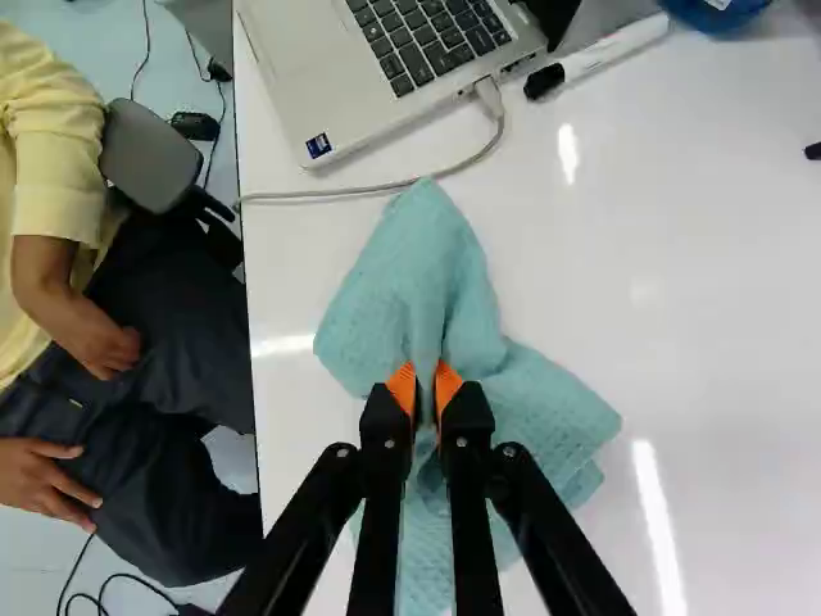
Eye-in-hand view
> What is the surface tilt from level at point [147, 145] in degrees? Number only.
1
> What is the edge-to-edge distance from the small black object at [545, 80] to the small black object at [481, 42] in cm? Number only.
4
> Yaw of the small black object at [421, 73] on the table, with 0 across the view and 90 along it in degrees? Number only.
68
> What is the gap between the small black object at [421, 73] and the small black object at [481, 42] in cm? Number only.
4
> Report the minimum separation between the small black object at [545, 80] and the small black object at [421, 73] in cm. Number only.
7
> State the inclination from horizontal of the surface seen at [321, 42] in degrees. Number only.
1
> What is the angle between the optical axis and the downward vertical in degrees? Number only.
14
